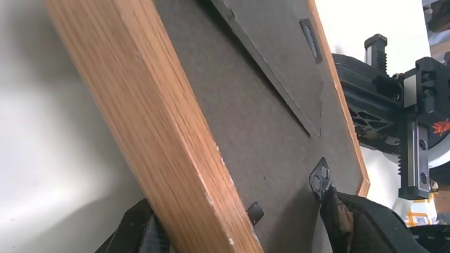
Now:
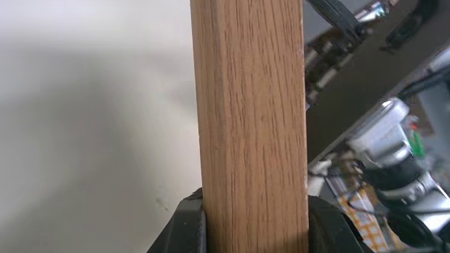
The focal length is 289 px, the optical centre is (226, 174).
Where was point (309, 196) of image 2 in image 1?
on the gripper
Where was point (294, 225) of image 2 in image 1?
moved
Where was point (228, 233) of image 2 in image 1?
moved
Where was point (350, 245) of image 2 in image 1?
on the gripper
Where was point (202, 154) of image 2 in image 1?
moved
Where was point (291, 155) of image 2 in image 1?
moved
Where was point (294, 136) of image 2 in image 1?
moved
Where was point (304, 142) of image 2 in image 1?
moved
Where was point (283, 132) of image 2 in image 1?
moved
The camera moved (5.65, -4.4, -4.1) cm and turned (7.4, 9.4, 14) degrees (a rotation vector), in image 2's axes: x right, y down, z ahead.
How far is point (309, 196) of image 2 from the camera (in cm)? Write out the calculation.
Match in image 1: it moves with the camera, so can't triangulate
Depth ≈ 8.8 cm
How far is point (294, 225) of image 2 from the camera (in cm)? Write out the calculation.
Match in image 1: it moved, so can't triangulate
Depth ≈ 7.3 cm
